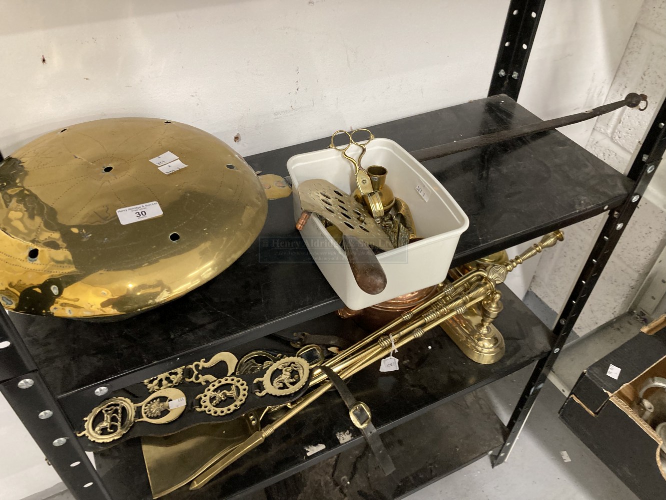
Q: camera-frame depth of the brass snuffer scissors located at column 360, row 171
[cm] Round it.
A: approximately 98 cm
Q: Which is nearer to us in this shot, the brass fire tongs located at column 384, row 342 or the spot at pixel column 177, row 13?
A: the spot at pixel column 177, row 13
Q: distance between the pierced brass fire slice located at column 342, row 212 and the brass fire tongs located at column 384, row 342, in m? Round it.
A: approximately 0.29 m
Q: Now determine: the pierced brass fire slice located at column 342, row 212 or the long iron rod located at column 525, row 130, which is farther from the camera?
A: the long iron rod
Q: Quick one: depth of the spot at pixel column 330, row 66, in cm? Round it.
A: approximately 109 cm
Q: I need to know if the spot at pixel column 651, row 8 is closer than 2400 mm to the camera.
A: yes
